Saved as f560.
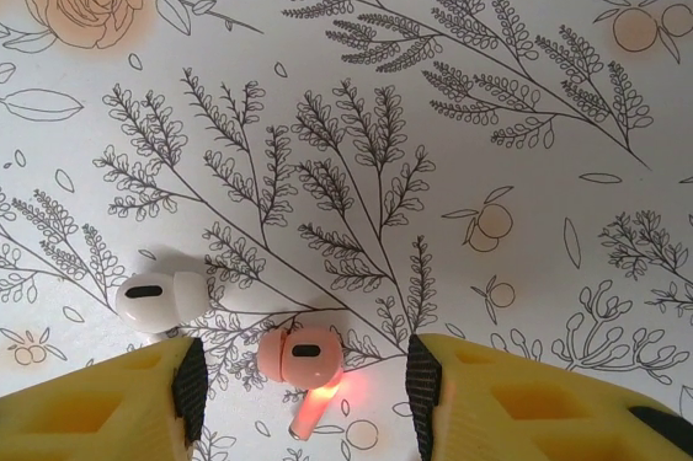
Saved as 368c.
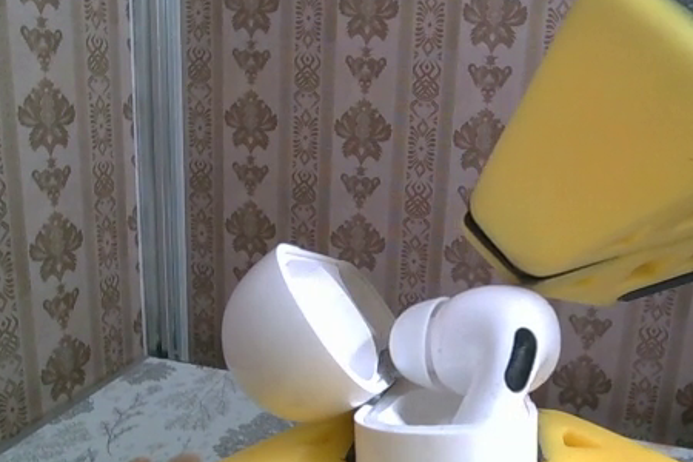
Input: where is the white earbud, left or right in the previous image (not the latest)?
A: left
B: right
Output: A
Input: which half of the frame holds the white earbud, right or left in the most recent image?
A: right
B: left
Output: A
